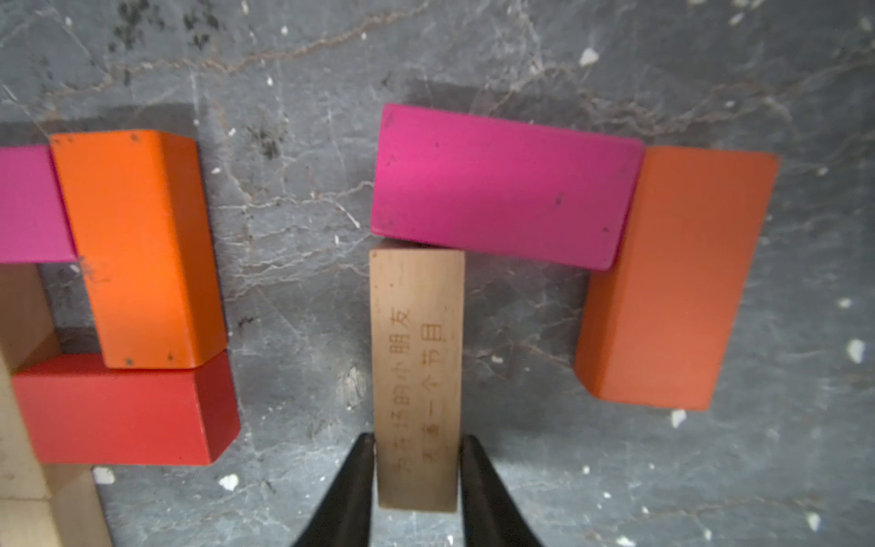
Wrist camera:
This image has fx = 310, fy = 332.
How far apart are the fingertips and the magenta rectangular wooden brick at (501, 189)? Use a full sentence.
Measured at the fingertips, my distance to the magenta rectangular wooden brick at (501, 189) is 0.08 m.
how to center the jaws on the orange rectangular wooden brick at (672, 279)? left or right, up or down, how much
Use a full sentence.
The sideways and vertical offset from the gripper's axis to the orange rectangular wooden brick at (672, 279) is 0.06 m right and 0.05 m up.
